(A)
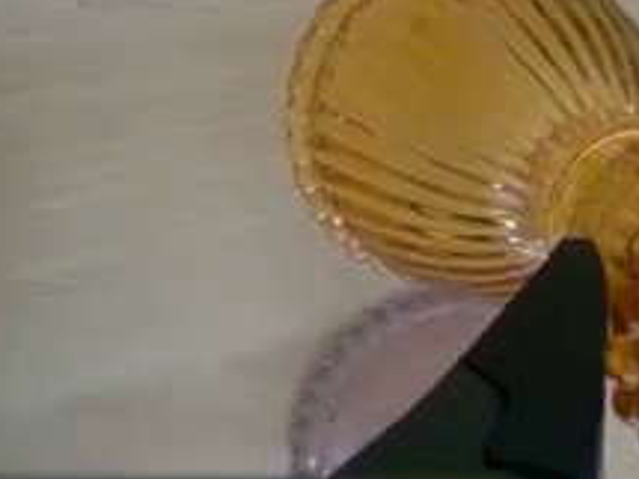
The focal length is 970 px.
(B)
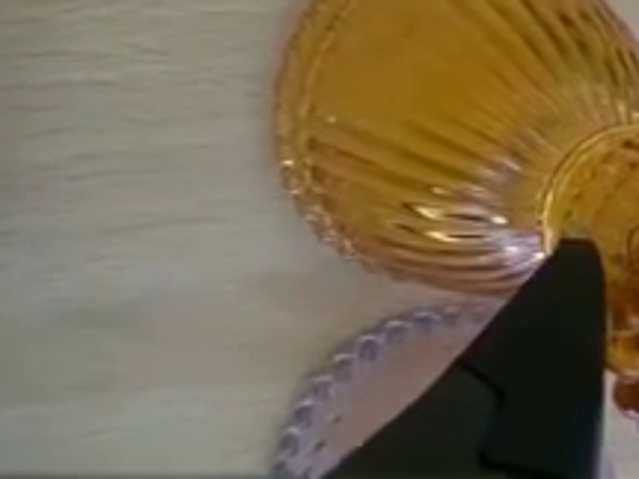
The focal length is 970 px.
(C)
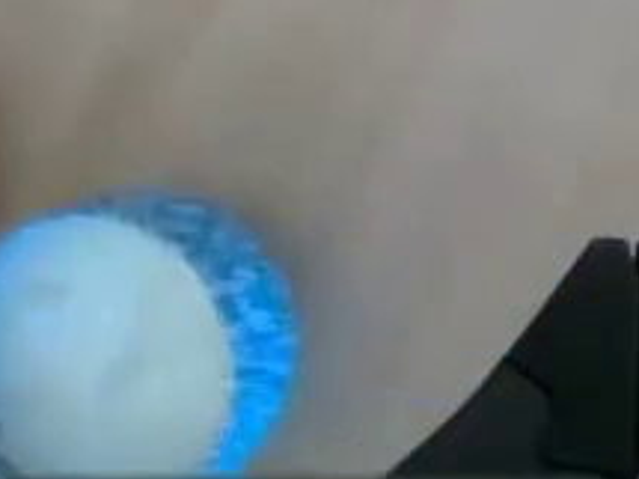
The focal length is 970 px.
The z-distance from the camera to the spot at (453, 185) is 20.1 cm.
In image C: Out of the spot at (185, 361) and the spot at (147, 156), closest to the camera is the spot at (185, 361).
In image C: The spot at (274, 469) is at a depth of 22.1 cm.
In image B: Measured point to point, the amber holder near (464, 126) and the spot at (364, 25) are 2.8 cm apart.
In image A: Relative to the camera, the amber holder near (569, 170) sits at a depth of 13.1 cm.
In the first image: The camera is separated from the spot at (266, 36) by 20.6 cm.
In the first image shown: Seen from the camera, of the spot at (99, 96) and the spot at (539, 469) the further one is the spot at (99, 96).
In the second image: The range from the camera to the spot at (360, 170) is 15.9 cm.
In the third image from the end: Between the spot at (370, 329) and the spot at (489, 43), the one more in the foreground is the spot at (489, 43).
